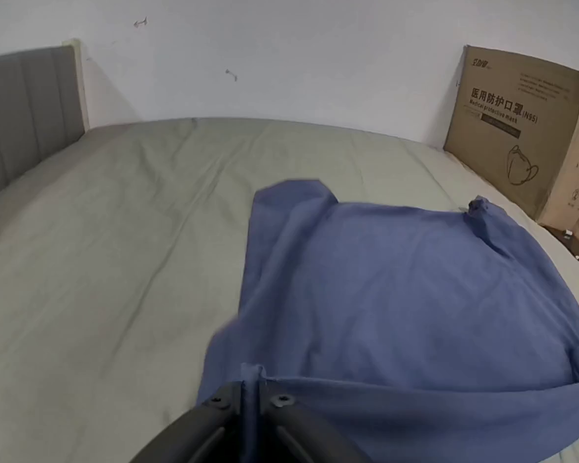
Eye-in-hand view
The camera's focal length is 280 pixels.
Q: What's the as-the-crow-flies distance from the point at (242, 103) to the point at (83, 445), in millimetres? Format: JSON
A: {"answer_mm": 1074}
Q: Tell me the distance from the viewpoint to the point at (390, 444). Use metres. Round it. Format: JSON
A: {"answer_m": 0.14}
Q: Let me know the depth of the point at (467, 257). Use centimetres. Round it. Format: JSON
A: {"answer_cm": 39}
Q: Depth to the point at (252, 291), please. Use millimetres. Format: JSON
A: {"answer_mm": 277}
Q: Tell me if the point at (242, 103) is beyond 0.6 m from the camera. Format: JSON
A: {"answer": true}
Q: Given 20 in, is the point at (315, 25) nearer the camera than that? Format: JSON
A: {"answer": false}
